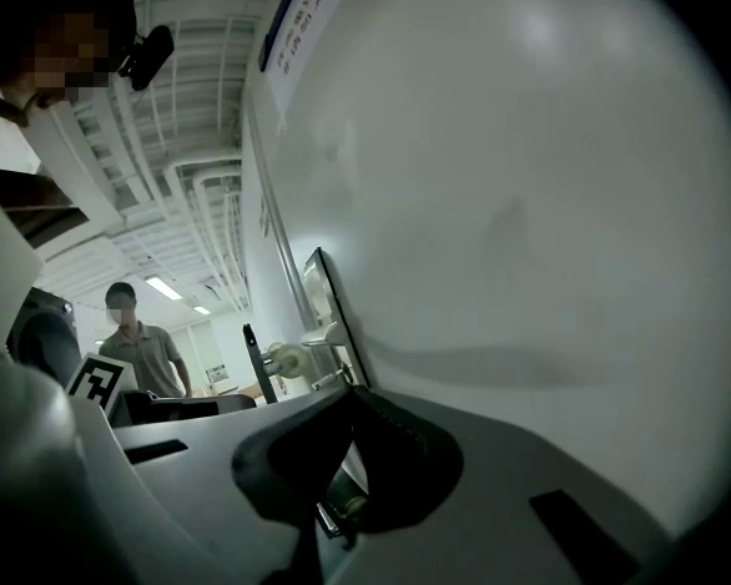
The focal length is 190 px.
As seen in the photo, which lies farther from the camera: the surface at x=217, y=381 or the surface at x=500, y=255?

surface at x=217, y=381

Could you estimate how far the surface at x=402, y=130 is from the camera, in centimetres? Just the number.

12

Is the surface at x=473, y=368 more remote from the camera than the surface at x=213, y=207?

Nope

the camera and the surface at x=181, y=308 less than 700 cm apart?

Yep

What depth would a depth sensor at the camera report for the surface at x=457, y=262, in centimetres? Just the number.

12

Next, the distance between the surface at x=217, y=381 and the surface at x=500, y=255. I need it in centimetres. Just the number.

618

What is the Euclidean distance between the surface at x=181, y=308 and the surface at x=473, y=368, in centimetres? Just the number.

455

